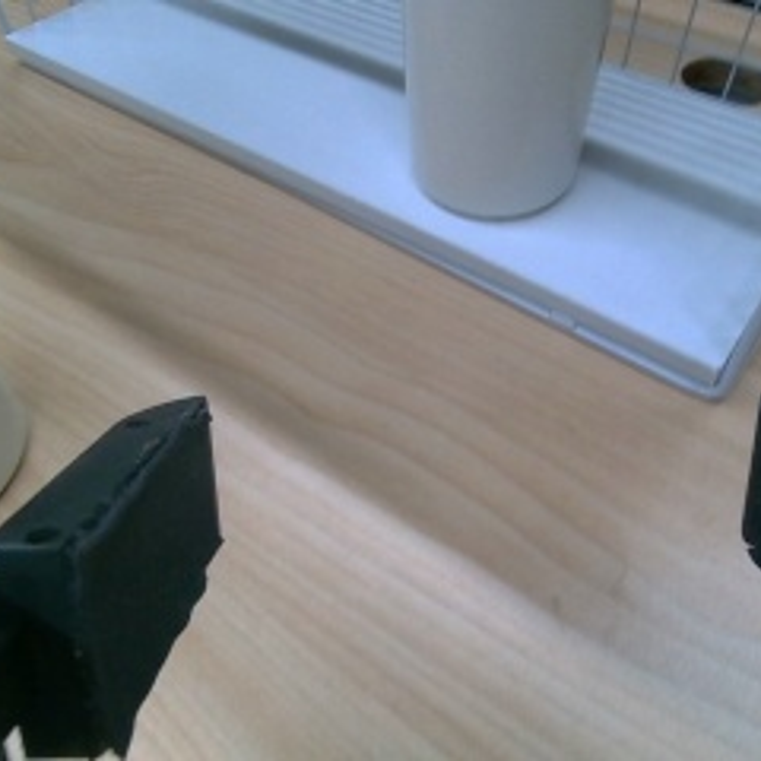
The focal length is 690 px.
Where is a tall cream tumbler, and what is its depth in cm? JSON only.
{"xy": [502, 55], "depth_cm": 20.6}
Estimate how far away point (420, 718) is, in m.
0.171
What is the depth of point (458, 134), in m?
0.233
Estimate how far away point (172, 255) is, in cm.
27.6
